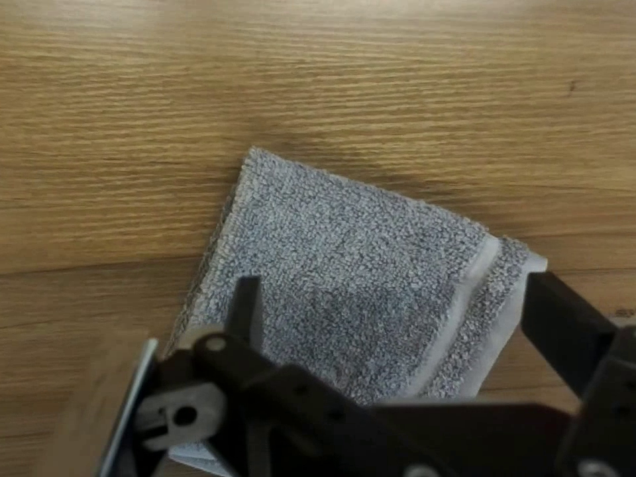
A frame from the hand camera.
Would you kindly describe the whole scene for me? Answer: A folded grey towel with pale stripes near one end lies on a brown wood-grain surface. Dark gripper parts reach in from the bottom and right side of the view, partly covering the towel.
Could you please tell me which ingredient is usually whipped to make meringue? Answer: Egg whites, usually with sugar.
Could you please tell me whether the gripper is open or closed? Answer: It appears open.
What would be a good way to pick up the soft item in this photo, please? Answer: Please pinch a folded edge gently and lift slowly so that it stays folded.
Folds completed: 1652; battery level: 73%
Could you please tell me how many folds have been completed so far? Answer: So far, 1652 folds have been completed.
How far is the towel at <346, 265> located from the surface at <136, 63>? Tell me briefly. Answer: I'd say 14.8 cm.
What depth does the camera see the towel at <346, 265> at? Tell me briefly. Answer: It's 26.3 cm away.
